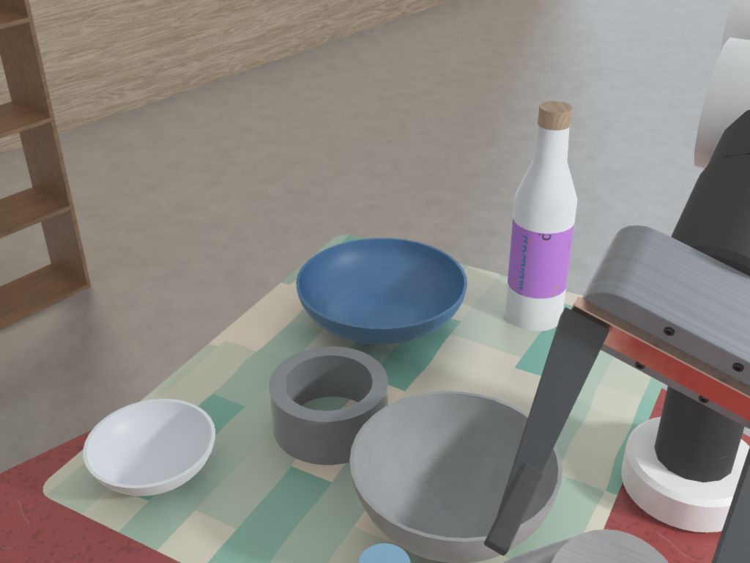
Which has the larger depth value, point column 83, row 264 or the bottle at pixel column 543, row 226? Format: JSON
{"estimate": "point column 83, row 264"}
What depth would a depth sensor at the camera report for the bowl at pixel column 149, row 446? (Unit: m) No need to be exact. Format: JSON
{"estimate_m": 0.74}
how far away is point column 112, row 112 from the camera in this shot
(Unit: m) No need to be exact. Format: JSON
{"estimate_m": 3.17}
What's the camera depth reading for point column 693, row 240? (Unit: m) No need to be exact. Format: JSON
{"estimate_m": 0.42}
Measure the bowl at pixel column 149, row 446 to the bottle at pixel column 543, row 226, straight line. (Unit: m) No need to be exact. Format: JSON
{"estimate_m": 0.41}
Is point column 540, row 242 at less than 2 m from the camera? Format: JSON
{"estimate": true}
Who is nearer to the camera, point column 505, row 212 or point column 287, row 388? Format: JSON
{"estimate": "point column 287, row 388"}
